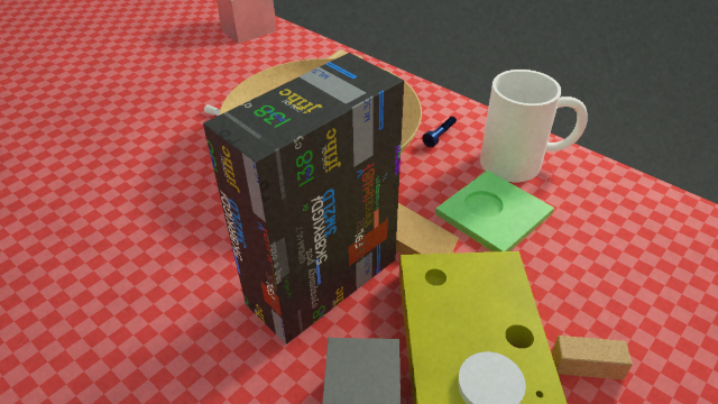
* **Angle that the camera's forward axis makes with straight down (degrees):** 47
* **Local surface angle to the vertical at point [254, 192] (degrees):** 0
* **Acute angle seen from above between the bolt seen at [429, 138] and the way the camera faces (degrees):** 39
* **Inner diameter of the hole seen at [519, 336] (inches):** 1
